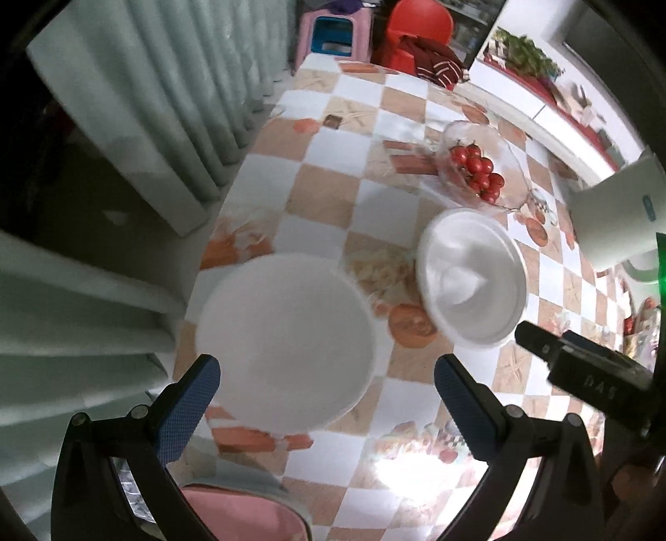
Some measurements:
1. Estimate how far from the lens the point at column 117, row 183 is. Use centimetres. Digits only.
80.1
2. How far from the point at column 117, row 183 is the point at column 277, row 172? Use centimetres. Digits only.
109.5
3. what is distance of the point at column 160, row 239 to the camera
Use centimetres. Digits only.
78.2
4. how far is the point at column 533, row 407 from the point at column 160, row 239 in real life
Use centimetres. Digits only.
107.7
